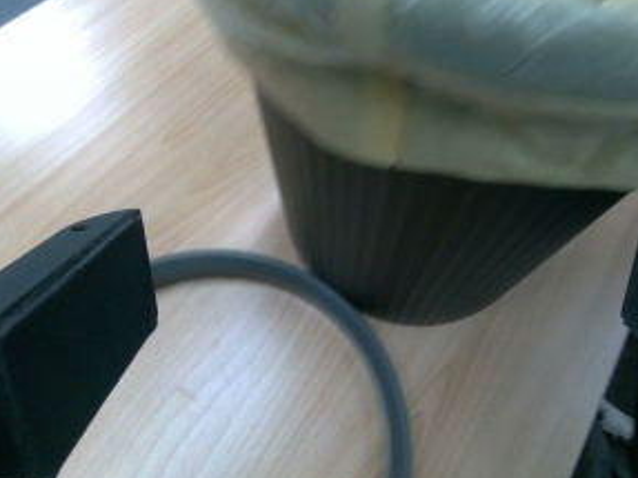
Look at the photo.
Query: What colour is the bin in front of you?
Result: The bin is black.
Query: Give an estimate of the distance between point x=585, y=363 and the bin at x=425, y=234. Answer in cm. Answer in JSON.
Result: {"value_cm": 21.1}
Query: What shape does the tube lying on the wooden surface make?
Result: The tube bends in a curved arc.
Query: Say how much deeper the bin at x=425, y=234 sits than point x=427, y=98. Answer in cm. Answer in JSON.
Result: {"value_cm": 7.3}
Query: What's the distance to point x=585, y=363 from the camera position (cm)? Answer in JSON.
Result: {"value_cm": 32.5}
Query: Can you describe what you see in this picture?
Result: A dark ribbed bin with a pale plastic liner folded over its rim stands on a light wood-grain surface beside a curved grey tube, with dark gripper fingers at the edges of the view.
